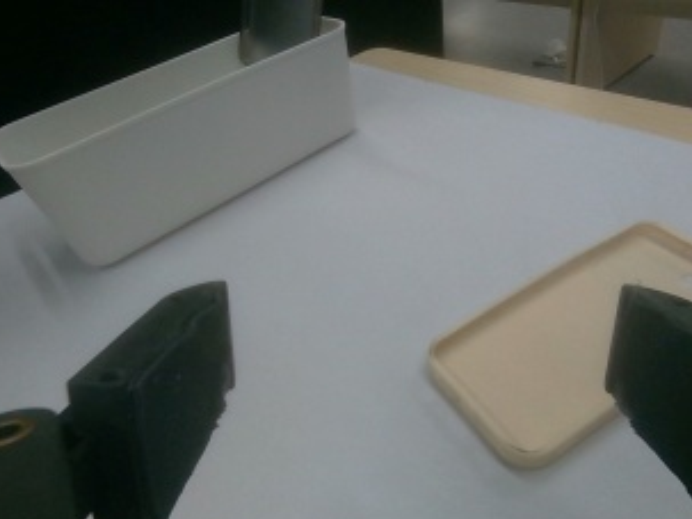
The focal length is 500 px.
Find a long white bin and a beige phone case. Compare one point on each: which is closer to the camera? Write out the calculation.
Long white bin: at (140, 154), depth ≈ 34.4 cm
Beige phone case: at (517, 366), depth ≈ 24.9 cm
Comparison: 24.9 < 34.4
Closer to the camera: beige phone case
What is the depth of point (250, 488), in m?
0.23
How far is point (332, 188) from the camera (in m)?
0.40
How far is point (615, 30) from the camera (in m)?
1.80
